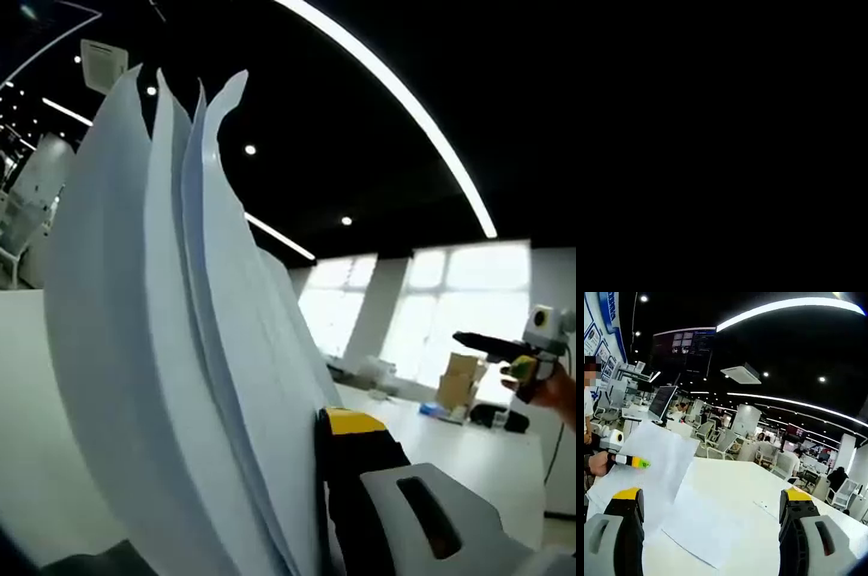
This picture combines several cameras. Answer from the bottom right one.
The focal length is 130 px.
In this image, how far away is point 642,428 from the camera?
1.071 feet

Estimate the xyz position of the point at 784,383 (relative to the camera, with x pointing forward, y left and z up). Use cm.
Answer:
(331.5, -184.8, 152.2)

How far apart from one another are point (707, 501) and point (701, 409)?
16.986 feet

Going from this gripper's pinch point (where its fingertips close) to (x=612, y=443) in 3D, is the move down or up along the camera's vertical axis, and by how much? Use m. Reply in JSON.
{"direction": "up", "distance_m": 0.031}

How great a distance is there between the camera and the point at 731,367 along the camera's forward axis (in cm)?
306.0

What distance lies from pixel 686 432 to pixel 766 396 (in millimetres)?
3544

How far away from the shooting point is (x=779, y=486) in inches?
29.73

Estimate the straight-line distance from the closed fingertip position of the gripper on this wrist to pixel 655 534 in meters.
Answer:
0.212

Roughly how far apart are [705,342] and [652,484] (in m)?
0.801

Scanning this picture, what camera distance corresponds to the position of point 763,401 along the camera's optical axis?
16.428 feet

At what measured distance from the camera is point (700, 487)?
1.476 feet

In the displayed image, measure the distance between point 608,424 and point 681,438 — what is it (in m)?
3.015

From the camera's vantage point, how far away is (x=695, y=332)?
606 millimetres

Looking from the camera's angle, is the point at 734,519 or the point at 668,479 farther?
the point at 734,519

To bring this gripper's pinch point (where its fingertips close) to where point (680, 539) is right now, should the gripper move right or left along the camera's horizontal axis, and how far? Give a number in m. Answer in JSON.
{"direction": "left", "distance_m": 0.087}

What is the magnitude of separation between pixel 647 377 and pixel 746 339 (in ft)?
12.136

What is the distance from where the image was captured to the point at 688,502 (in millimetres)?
329

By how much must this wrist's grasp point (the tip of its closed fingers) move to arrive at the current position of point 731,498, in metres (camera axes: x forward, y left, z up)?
(0.322, -0.031, -0.198)

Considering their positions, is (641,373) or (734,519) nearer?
(734,519)

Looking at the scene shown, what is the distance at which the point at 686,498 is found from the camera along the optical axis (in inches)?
13.71

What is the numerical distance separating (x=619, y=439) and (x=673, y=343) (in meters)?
0.790

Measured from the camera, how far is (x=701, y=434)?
3024 millimetres

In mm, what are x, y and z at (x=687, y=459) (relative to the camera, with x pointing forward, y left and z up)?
(311, 101, -68)

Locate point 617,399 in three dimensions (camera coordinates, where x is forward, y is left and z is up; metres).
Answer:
(3.018, 3.742, 1.263)

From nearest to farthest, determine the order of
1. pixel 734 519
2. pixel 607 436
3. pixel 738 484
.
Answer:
pixel 607 436, pixel 734 519, pixel 738 484

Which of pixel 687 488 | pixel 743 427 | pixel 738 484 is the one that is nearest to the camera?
pixel 687 488

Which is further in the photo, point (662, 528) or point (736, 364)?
point (736, 364)
